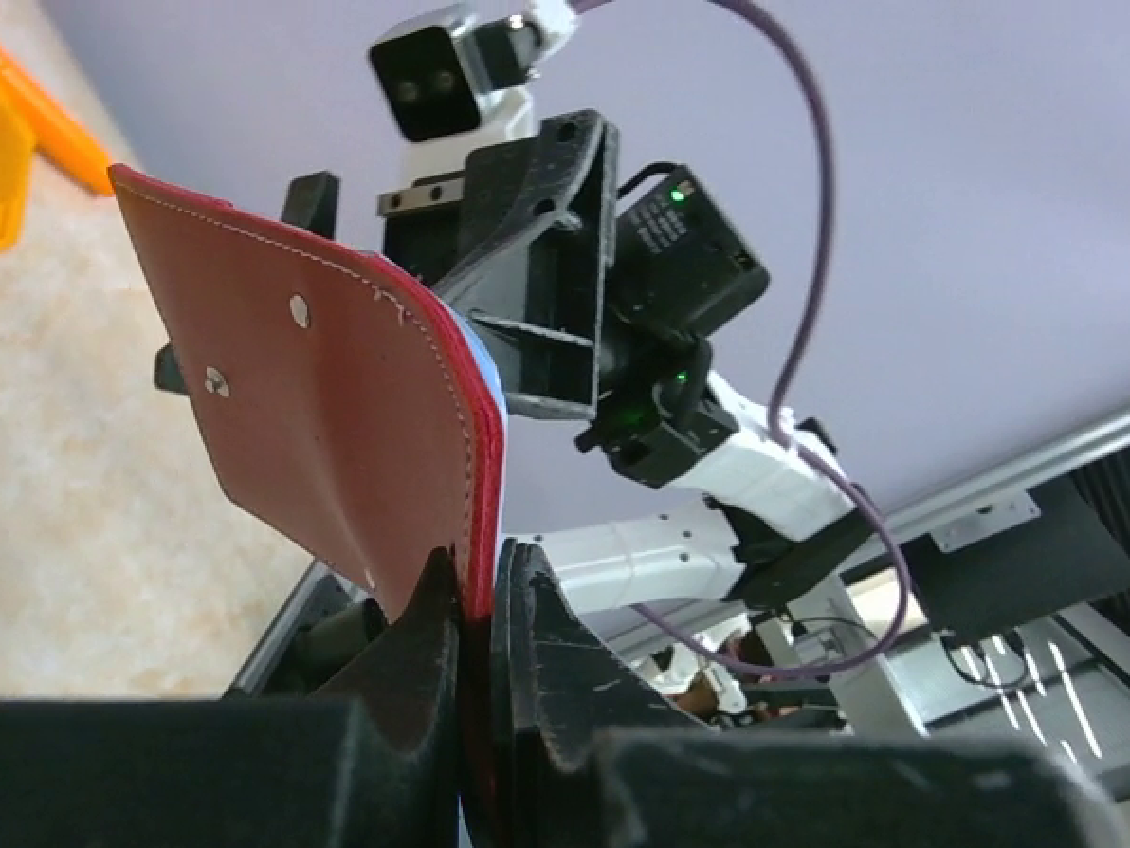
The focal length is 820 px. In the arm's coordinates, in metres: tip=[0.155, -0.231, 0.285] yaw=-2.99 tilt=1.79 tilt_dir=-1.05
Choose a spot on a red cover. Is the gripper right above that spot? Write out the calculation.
Red cover: at (353, 425)
Spot straight below the gripper: left of the image
Gap right in the image ~ -0.030 m (measured in the arm's xy plane; from this camera angle, the point appears right of the landing spot)
Gap up in the image ~ 0.020 m
Image right, in the arm's axes = (cos(yaw), sin(yaw)) = (cos(-2.99), sin(-2.99)) = (-0.989, -0.151)
Image up, in the arm's axes = (-sin(yaw), cos(yaw)) = (0.151, -0.989)
Move = gap right * image right + gap up * image up = -0.030 * (-0.989, -0.151) + 0.020 * (0.151, -0.989) = (0.033, -0.015) m
New position = tip + move = (0.155, -0.231) + (0.033, -0.015) = (0.188, -0.246) m
Length of the move = sqrt(0.033**2 + (-0.015)**2) = 0.036 m
Lined up (within 0.02 m)? 0.036 >= 0.02, so no
